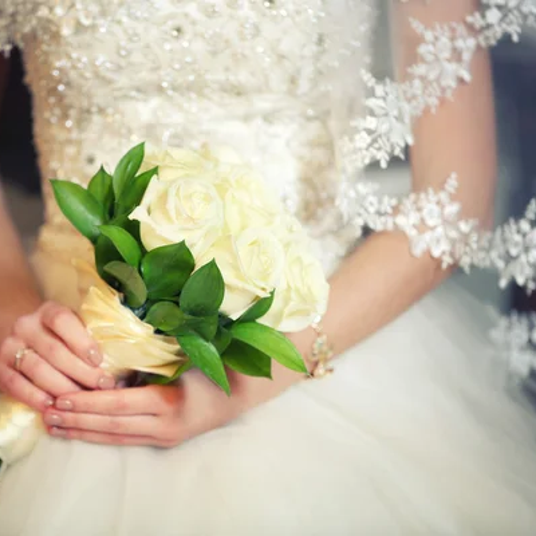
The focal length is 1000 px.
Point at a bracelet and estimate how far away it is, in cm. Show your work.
Pixel: (320, 351)
Edge pixels: (318, 316), (322, 377)
Apparent span = √((322 - 318)² + (377 - 316)²) = 61 px
Physical span ≈ 5.3 cm
Distance = focal length · physical span / apparent span = 1000 · 5.3 / 61 = 86.9 cm
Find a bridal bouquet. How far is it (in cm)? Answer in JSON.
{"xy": [176, 282], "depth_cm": 75.1}
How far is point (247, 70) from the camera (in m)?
0.93
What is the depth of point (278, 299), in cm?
75.3
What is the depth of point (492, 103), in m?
0.89
